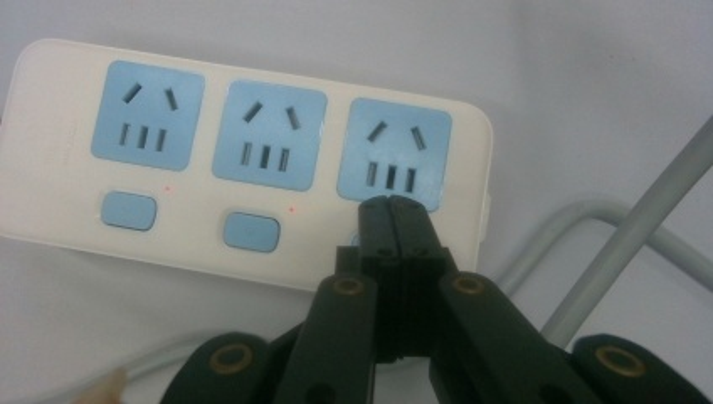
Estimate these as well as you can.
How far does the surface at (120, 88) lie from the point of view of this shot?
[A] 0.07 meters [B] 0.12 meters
[B]
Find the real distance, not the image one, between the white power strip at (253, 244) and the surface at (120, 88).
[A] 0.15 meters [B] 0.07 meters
[B]
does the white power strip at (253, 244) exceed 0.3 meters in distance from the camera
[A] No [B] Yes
[A]
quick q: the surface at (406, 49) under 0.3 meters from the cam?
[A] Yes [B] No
[A]
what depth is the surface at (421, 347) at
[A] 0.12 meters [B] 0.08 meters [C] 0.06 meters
[B]
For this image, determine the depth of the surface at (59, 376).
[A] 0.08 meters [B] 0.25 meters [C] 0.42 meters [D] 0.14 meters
[D]
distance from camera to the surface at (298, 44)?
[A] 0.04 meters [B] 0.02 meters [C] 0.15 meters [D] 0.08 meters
[C]
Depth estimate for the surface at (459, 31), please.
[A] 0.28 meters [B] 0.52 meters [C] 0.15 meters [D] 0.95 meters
[C]
